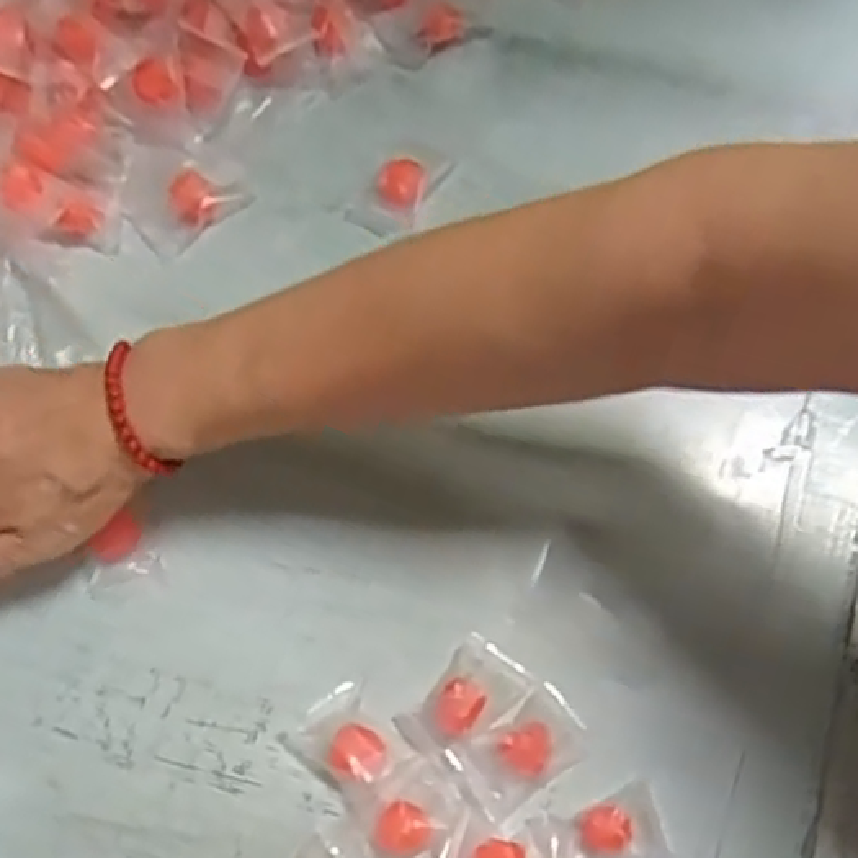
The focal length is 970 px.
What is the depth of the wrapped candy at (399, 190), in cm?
45.7
